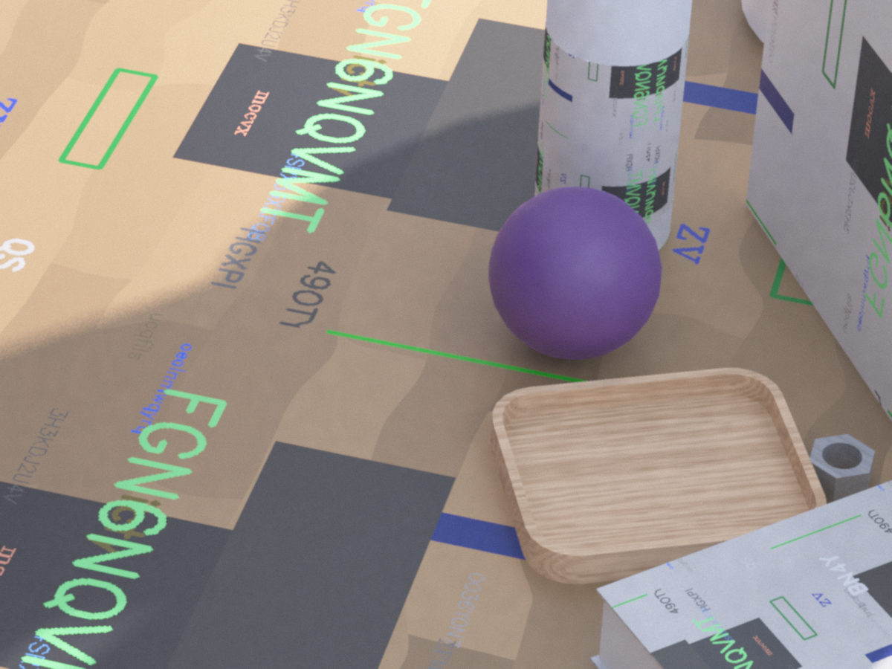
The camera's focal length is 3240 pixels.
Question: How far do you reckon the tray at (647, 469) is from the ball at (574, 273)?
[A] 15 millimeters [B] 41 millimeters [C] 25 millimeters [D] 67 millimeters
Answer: D

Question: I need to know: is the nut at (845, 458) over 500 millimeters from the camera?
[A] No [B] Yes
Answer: B

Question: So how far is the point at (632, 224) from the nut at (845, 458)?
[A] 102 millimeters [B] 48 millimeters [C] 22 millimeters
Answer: A

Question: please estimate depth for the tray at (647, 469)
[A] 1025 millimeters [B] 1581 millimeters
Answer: A

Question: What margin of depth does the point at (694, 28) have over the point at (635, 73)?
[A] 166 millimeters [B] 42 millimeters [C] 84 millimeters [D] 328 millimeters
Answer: A

